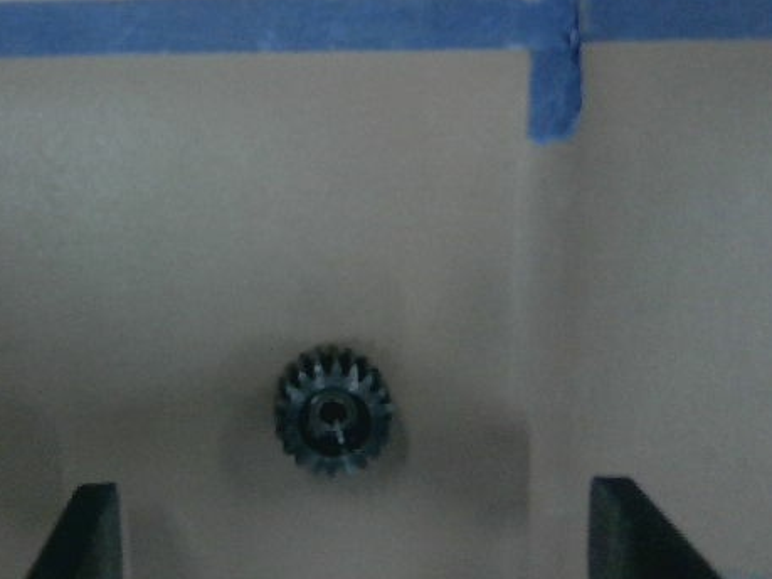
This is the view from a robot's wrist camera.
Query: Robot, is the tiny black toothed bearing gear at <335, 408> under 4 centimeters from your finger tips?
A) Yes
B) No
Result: A
